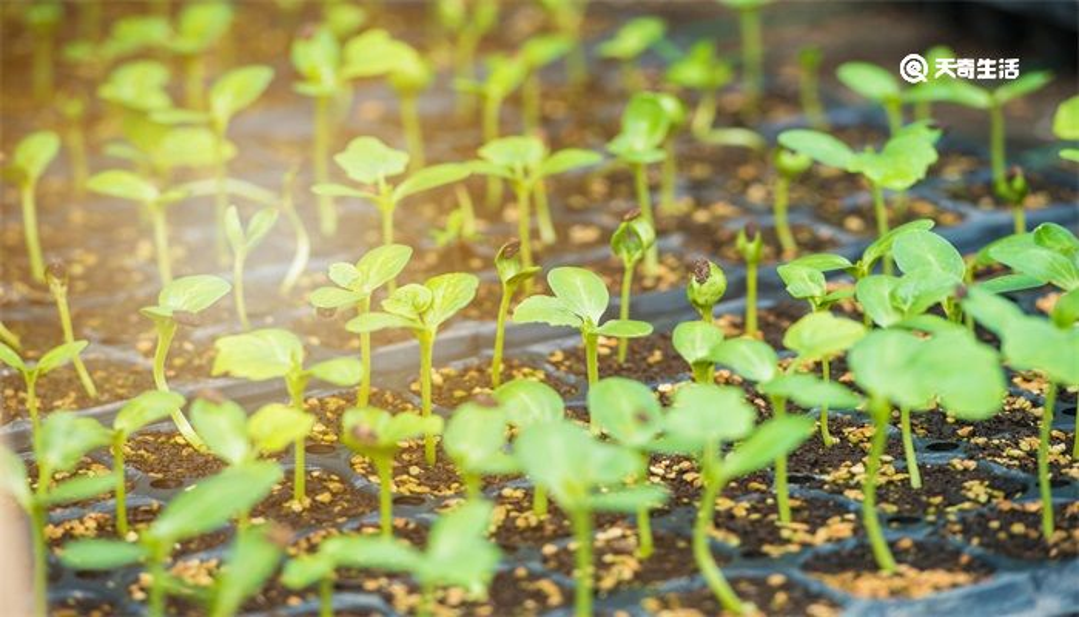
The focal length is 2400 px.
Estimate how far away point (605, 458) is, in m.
0.59
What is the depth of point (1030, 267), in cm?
67.6
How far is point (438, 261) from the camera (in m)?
0.90
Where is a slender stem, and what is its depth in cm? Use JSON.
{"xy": [873, 488], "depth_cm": 66.8}
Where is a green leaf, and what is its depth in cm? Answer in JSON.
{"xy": [215, 502], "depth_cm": 58.4}
